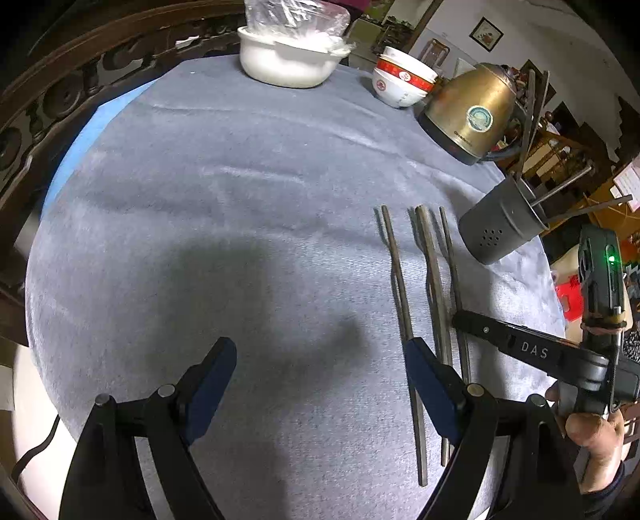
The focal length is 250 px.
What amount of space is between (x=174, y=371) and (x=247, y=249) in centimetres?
9.4

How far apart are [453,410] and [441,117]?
1.529 feet

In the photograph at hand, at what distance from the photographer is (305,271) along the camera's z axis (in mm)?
172

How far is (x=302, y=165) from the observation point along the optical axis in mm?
218

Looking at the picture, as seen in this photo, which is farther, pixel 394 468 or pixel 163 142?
pixel 163 142

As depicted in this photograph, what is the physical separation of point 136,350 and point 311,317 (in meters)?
0.12

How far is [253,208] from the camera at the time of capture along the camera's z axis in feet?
0.59

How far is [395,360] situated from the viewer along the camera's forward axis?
166 millimetres

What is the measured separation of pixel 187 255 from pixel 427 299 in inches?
7.58

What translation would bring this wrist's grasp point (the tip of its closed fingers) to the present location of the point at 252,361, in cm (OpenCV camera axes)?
(-3.9, 1.6, 0.5)

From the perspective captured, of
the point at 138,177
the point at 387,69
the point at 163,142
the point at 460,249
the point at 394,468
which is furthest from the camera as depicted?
the point at 387,69

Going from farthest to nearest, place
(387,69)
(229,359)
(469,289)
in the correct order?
(387,69), (469,289), (229,359)

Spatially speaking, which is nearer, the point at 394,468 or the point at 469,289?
the point at 394,468

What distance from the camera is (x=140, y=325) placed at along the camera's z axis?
0.389ft

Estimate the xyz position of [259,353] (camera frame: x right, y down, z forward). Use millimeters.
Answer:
(-36, 47, 139)

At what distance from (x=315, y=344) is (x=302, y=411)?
0.04 metres

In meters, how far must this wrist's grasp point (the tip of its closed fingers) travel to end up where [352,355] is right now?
0.04

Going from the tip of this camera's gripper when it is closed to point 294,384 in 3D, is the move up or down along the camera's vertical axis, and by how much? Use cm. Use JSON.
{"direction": "down", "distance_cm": 3.2}

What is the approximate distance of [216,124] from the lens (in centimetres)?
20.9

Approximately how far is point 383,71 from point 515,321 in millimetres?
455

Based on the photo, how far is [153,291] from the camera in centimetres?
13.0

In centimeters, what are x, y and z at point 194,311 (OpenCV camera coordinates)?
(-7.6, 2.2, 13.5)

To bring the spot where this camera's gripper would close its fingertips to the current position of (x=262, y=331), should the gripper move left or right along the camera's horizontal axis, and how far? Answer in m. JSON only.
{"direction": "left", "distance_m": 0.034}

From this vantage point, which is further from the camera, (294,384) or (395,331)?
(395,331)

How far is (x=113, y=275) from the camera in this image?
12.2 cm

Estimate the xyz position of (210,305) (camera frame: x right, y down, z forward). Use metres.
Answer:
(-0.067, 0.019, 0.140)

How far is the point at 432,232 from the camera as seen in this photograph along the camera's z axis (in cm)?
24.1
